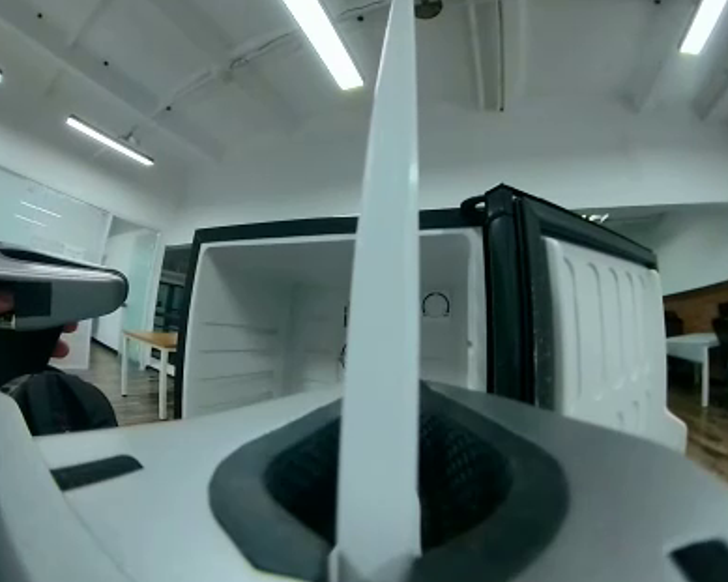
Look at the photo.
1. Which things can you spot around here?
Open white-lined compartment, its door, tables, ceiling lights, part of a hand, gripper parts.
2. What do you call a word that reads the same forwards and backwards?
It's called a palindrome.
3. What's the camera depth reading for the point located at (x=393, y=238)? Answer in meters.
Around 0.074 m.
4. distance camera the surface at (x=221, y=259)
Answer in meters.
Around 0.402 m.
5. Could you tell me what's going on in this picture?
A wide-angle wrist or gripper camera looks past a pale upright strip toward an open, white-lined compartment with dark edges, in a bright indoor room.
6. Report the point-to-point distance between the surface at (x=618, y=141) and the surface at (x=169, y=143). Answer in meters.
Around 5.918 m.
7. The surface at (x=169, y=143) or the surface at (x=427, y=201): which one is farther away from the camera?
The surface at (x=169, y=143).
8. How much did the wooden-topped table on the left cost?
The photo can't tell me its price.
